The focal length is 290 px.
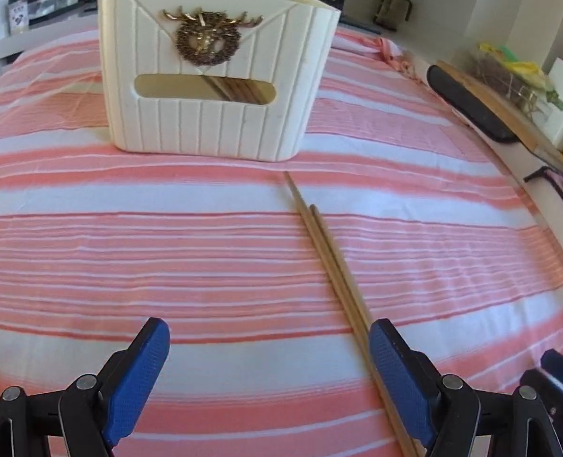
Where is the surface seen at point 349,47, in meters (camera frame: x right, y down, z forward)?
(0.149, -0.387, 0.527)

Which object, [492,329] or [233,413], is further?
[492,329]

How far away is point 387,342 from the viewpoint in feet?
0.306

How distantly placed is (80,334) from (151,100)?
5.99 inches

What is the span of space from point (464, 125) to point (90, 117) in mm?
543

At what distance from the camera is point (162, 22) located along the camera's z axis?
5.14 inches

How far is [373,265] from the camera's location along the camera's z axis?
0.177 meters

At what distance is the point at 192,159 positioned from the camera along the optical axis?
8.03 inches

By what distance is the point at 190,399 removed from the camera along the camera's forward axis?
0.351 feet

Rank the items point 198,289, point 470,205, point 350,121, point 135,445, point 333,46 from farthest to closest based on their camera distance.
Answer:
point 333,46, point 350,121, point 470,205, point 198,289, point 135,445

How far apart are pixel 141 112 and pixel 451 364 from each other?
0.262 meters

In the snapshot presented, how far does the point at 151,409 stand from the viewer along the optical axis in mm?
99

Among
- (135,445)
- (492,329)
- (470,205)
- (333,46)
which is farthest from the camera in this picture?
(333,46)

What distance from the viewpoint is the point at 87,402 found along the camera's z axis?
5.4 cm

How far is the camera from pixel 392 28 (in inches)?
34.60

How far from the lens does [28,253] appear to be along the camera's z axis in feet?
0.417

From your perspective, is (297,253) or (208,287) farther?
(297,253)

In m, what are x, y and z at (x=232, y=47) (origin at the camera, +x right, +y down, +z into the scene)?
(-0.028, -0.109, 0.149)

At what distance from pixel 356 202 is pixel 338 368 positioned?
4.83 inches

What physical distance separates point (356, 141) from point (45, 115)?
0.326 m

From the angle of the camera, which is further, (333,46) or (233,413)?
(333,46)

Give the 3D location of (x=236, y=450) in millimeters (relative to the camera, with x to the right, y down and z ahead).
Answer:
(-18, 93, 96)

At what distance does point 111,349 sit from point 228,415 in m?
0.062
